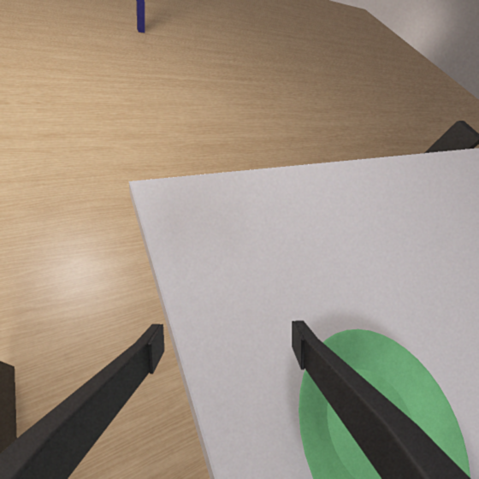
whats the distance to the plate at (396,384) from the gripper fingers
In m, please.
=> 0.240
Do we move right or left to line up with the spot at (394,252)?
=> right
What's nearer the fingertips, the spot at (414,374) or the spot at (470,458)?
=> spot at (414,374)
the depth at the spot at (394,252)? In m, please.
=> 0.418
